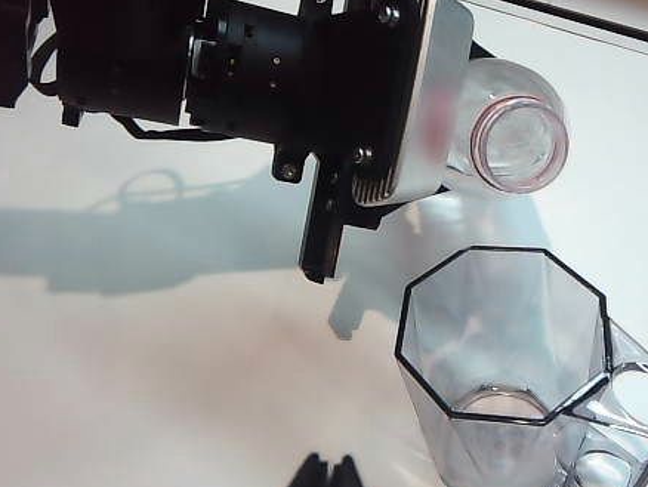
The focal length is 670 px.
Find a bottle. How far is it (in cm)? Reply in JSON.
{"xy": [511, 136], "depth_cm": 24.3}
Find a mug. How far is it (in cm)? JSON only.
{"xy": [521, 388], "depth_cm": 34.5}
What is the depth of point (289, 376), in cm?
36.8
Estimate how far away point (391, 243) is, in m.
0.425
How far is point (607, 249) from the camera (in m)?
0.404
